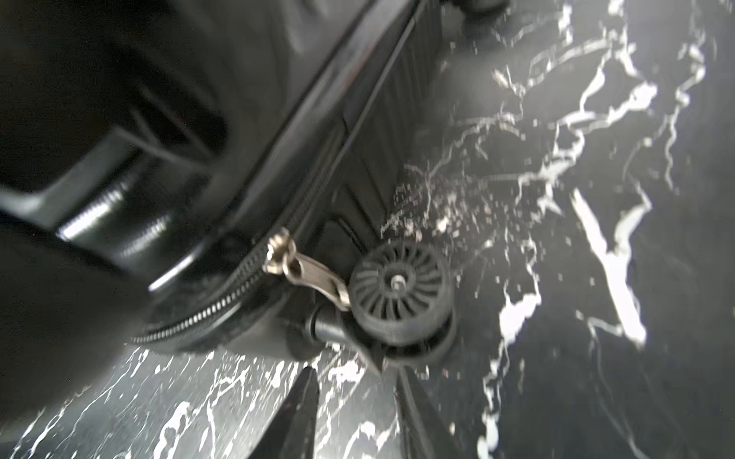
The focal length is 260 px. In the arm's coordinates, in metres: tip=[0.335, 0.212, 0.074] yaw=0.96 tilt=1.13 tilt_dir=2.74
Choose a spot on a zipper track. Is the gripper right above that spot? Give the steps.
Zipper track: pixel (249, 274)
Where the gripper would land: (402, 397)
Offset right in the image: about -0.026 m
Offset up in the image: about 0.027 m
Image right, in the arm's axes = (cos(yaw), sin(yaw)) = (cos(0.96), sin(0.96)) = (0.574, 0.819)
Image up, in the arm's axes = (-sin(yaw), cos(yaw)) = (-0.819, 0.574)
Move = offset right * image right + offset up * image up = -0.026 * (0.574, 0.819) + 0.027 * (-0.819, 0.574) = (-0.037, -0.006) m
New position = tip + move = (0.335, 0.212) + (-0.037, -0.006) = (0.298, 0.206) m
Length of the move = sqrt((-0.037)^2 + (-0.006)^2) = 0.037 m
Lined up (within 0.02 m)? 0.037 >= 0.02, so no
